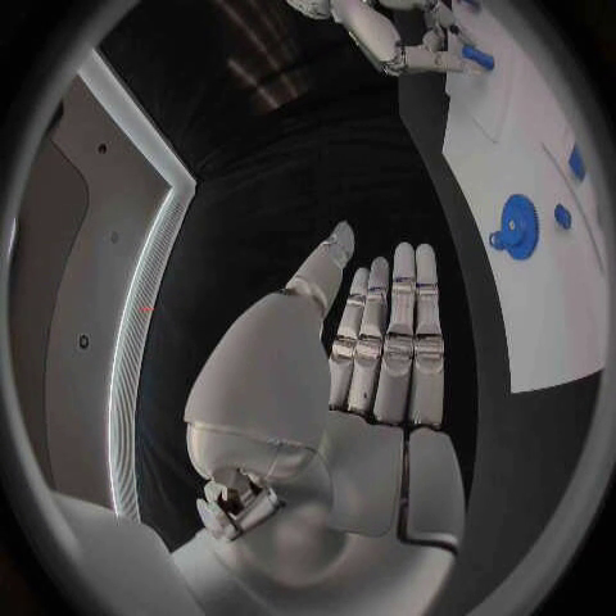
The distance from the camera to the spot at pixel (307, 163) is 90.4 cm.
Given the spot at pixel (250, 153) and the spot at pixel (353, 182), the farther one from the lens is the spot at pixel (250, 153).
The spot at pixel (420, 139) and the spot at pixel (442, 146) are 13.9 cm apart.
